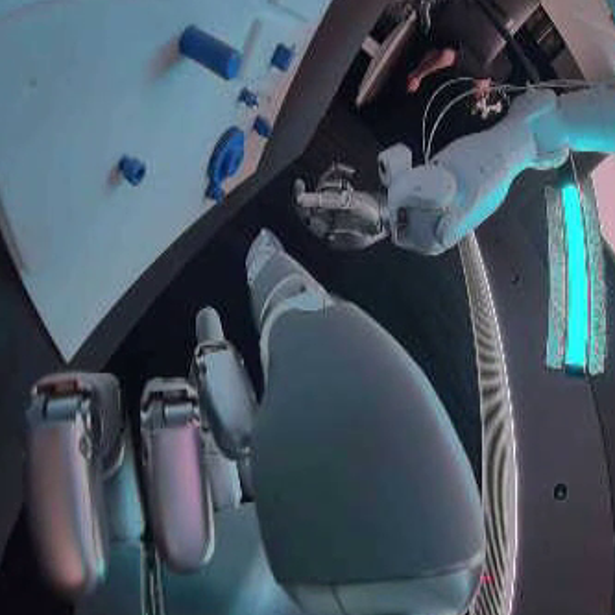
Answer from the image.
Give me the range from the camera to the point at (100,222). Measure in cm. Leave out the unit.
14
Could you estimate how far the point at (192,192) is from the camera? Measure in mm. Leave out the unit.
274
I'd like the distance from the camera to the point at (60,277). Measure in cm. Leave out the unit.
12
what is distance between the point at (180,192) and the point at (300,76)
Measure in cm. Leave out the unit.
27
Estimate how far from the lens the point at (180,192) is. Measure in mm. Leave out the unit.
243
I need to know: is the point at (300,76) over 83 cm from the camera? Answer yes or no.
No.
